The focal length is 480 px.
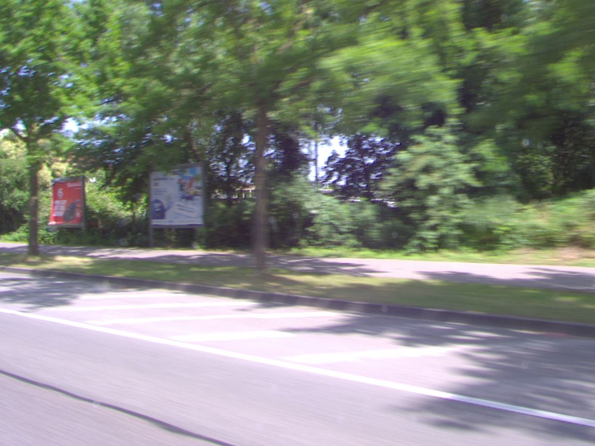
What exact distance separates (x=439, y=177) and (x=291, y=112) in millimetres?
5328

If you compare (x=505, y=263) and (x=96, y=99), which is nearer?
(x=505, y=263)

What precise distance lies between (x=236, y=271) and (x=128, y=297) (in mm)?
3143

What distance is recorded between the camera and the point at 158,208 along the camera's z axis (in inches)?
942

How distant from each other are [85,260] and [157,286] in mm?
6283

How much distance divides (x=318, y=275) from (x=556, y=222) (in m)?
7.42

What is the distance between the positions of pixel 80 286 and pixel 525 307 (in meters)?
9.36

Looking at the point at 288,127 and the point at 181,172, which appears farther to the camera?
the point at 181,172

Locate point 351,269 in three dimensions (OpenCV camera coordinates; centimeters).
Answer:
(138, 114, 1221)

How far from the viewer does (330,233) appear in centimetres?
1696

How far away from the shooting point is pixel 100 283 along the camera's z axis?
11812 mm

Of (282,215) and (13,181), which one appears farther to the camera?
(13,181)

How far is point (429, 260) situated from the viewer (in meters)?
13.4

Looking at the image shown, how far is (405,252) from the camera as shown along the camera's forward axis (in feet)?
46.4

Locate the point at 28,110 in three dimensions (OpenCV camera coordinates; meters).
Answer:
(-7.96, -3.23, 15.23)

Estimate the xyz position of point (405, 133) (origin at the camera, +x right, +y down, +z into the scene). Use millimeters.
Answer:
(3803, -3025, 16673)

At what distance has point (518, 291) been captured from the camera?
8.63 m

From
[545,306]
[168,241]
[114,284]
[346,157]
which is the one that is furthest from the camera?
[346,157]

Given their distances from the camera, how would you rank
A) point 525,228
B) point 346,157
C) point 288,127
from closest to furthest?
point 525,228 → point 288,127 → point 346,157

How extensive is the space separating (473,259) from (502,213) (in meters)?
1.81

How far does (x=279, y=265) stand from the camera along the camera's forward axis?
1376cm

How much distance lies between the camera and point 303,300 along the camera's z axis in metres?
8.68

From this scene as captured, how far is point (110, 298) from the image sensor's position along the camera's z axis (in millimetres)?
9568
